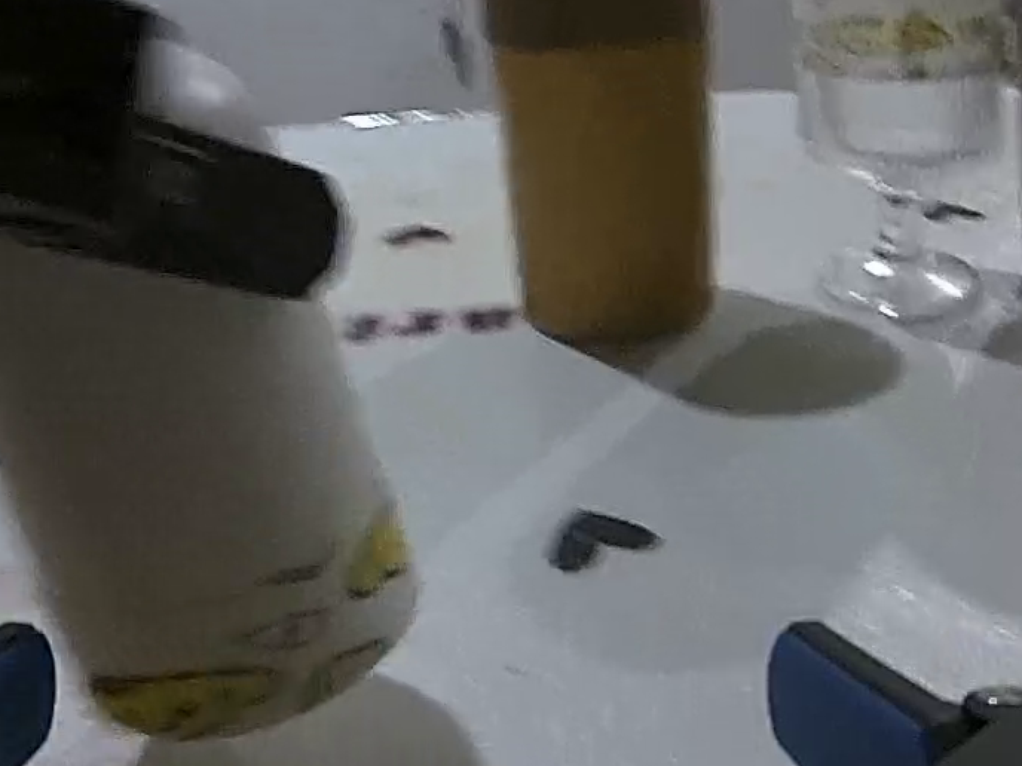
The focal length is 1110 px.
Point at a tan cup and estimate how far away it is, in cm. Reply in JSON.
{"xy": [599, 40], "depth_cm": 30.9}
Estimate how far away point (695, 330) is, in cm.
35.4
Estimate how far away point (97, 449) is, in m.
0.138
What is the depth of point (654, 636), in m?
0.214
